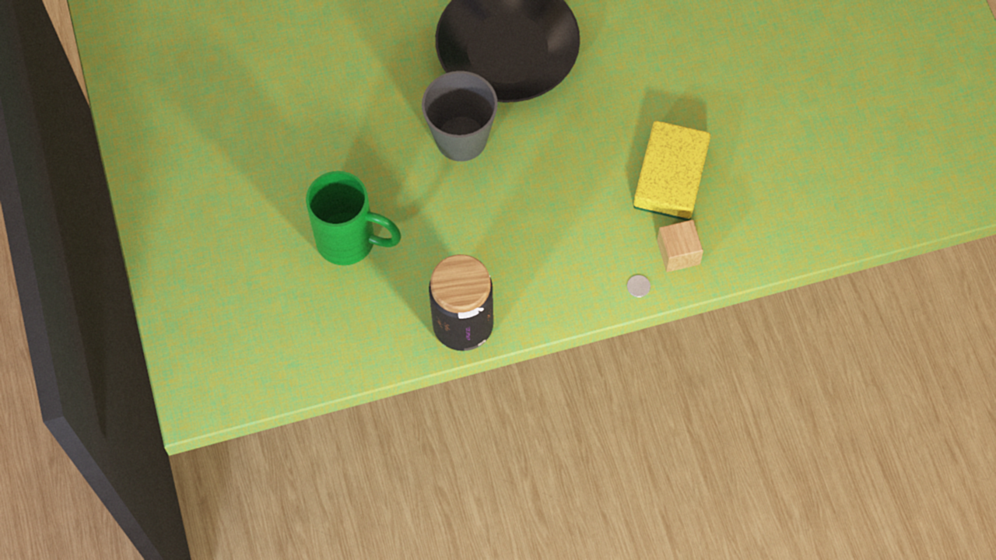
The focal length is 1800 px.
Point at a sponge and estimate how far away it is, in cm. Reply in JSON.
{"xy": [671, 170], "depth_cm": 198.7}
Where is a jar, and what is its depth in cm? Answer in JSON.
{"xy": [461, 302], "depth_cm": 182.8}
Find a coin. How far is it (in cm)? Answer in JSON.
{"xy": [638, 286], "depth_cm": 196.2}
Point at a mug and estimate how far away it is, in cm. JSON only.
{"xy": [341, 207], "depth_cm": 198.4}
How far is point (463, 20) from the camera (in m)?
2.086
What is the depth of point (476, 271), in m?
1.841
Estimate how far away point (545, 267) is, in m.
1.974
